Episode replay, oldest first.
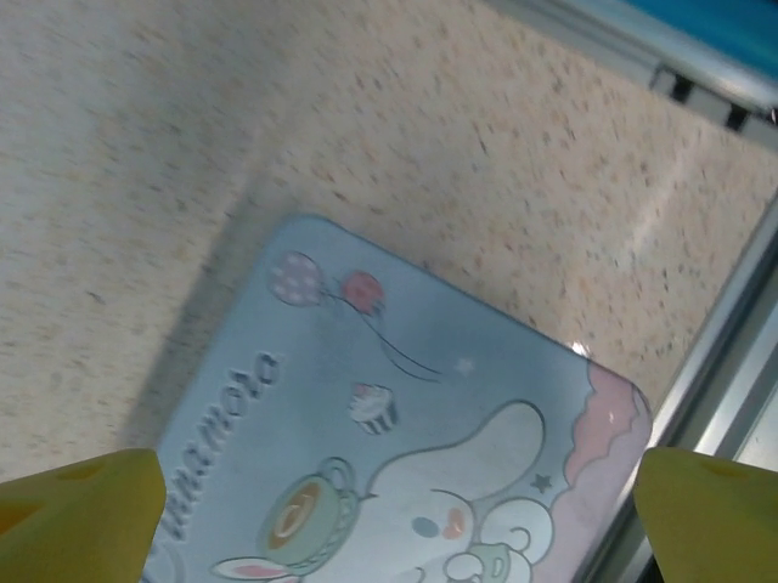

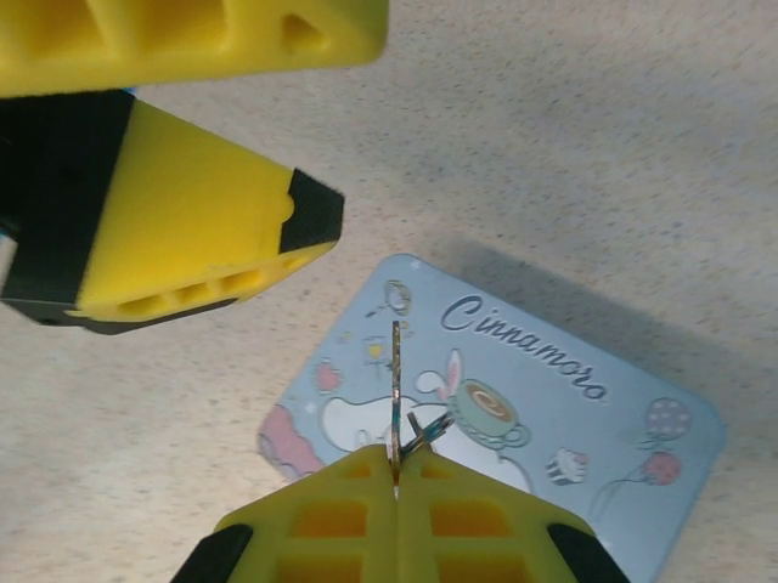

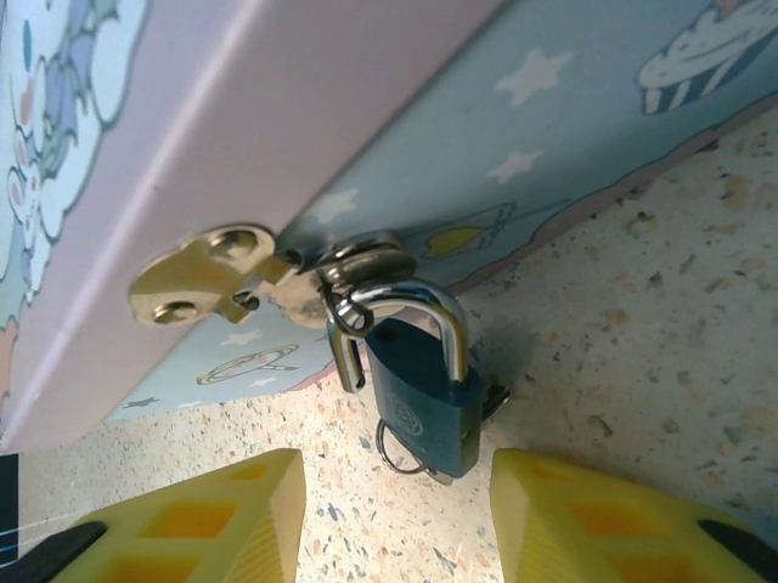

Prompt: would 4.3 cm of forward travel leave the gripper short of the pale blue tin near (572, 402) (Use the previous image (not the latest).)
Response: yes

